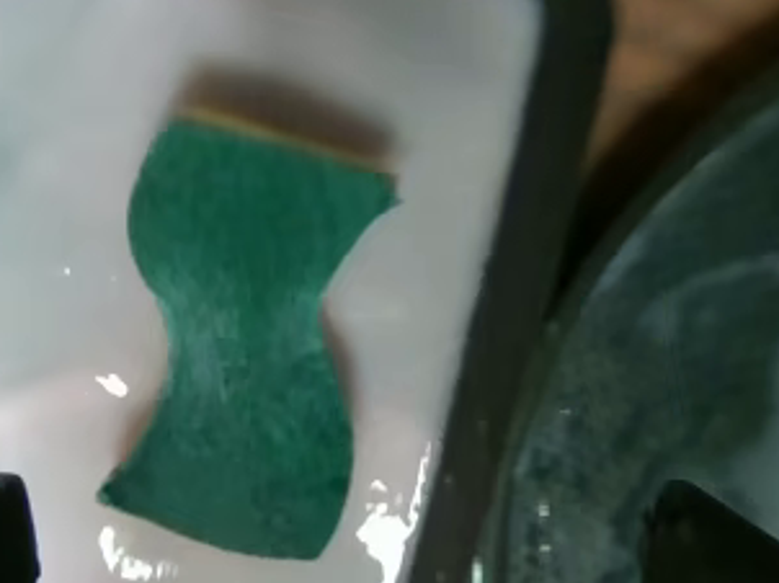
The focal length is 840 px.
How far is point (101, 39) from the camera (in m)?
0.232
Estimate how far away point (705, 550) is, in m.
0.081
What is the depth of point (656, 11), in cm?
24.3
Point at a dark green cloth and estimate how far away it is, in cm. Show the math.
Position in the image: (248, 215)
Endpoints: (208, 542), (271, 139)
Size in the image = sqrt((271 - 208)^2 + (542 - 139)^2) = 408 px
True size: about 11.3 cm
Depth = focal length * true size / size in the image = 840 * 11.3 / 408 = 23.3 cm
